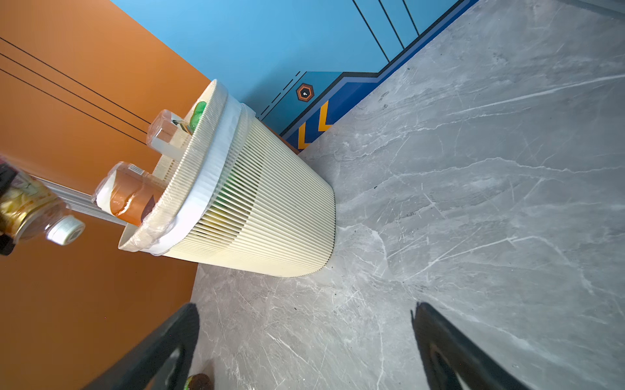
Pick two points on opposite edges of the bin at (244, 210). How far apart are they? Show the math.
Actual size ≈ 38.4 cm
Edge pixels: (159, 160), (333, 245)
Size in pixels = √((333 − 159)² + (245 − 160)²) = 194 px
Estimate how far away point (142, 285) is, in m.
0.75
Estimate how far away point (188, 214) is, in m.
0.25
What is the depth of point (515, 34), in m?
0.35
